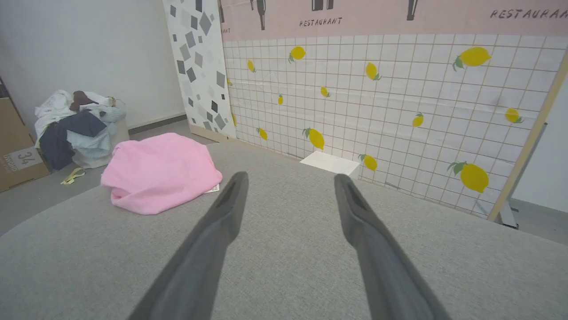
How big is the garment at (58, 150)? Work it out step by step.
Physical span: about 22.3 cm
Opposite edges: (47, 127), (66, 165)
Span in the image = sqrt((66 - 47)^2 + (165 - 127)^2) = 42 px
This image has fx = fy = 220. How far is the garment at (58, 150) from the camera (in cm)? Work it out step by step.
Distance from the camera = focal length * physical span / span in the image = 220 * 22.3 / 42 = 116.8 cm
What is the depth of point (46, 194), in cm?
111.3
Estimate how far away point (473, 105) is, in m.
0.620
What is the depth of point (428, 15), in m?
0.609
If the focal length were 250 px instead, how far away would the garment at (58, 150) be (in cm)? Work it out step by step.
Distance from the camera = focal length * physical span / span in the image = 250 * 22.3 / 42 = 132.7 cm
